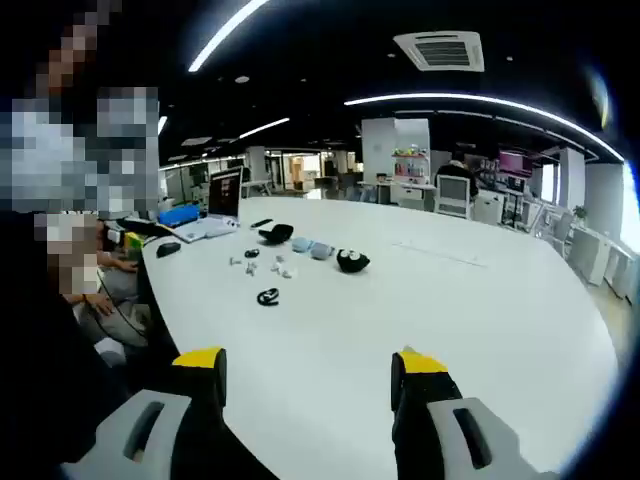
Give an estimate of the distance between the white table @ (480, 320) and the blue box @ (180, 213). Use a full sentence.

The actual distance between the white table @ (480, 320) and the blue box @ (180, 213) is close to 144.0 centimeters.

Who's closer to the camera, the laptop @ (215, 214) or the black rounded case @ (352, 262)? Use a full sentence.

From the camera's viewpoint, the closer of the laptop @ (215, 214) and the black rounded case @ (352, 262) is the black rounded case.

camera distance: the blue box @ (180, 213) less than the black mouse @ (168, 248)? (Y/N)

N.

Tell me the depth offset from the white table @ (480, 320) to the spot at (183, 221). Use a full sentence.

The depth gap between the white table @ (480, 320) and the farther spot at (183, 221) is 81.0 centimeters.

